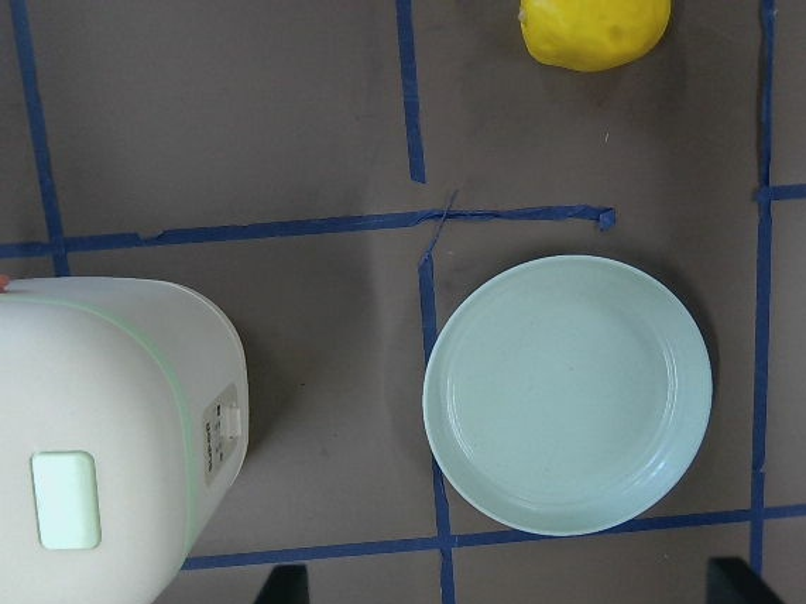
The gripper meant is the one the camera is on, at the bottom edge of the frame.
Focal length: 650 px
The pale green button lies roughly 8.5 inches from the fingertips.
